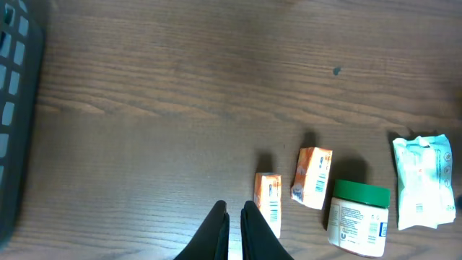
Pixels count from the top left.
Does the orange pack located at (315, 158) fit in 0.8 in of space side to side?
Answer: no
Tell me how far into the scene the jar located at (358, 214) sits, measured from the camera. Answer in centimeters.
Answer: 28.0 cm
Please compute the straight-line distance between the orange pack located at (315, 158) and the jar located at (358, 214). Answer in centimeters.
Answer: 8.2 cm
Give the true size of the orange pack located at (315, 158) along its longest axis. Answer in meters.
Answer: 0.071 m
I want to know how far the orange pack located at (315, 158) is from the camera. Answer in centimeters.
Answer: 29.3 cm
